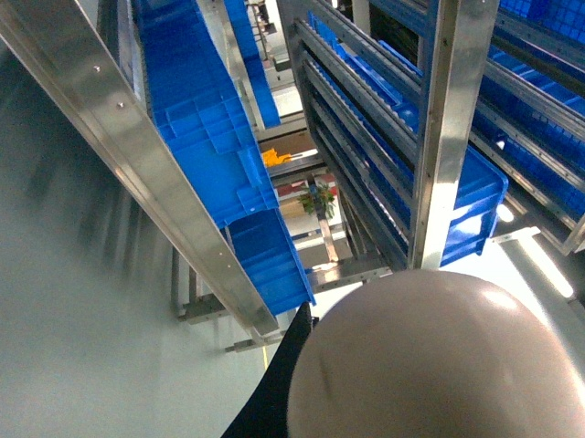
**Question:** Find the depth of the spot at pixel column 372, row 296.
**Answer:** 8.4cm

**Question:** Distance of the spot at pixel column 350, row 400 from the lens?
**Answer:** 7.2cm

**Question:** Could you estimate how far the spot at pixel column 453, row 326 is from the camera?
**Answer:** 7.2cm

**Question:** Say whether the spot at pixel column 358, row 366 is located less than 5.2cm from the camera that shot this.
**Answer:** no

